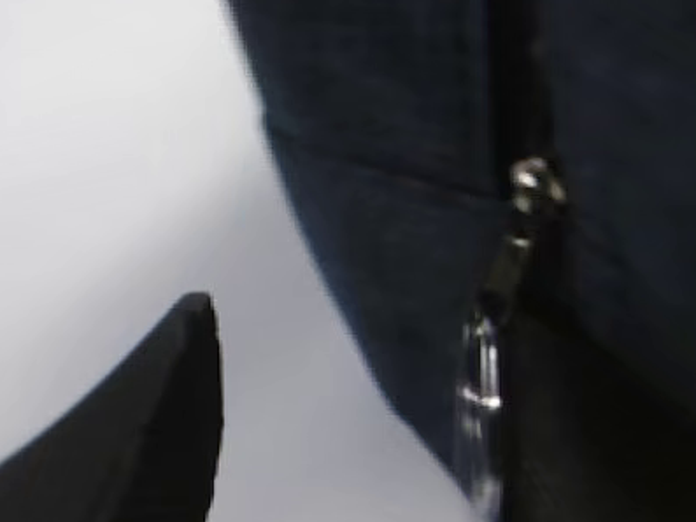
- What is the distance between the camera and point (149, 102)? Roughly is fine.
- About 31 cm
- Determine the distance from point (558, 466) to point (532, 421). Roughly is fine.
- About 1 cm
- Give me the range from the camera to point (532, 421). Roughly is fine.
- About 10 cm
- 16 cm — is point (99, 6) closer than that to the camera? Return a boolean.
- False
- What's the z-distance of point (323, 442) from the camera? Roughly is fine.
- About 20 cm
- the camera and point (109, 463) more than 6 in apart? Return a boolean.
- False
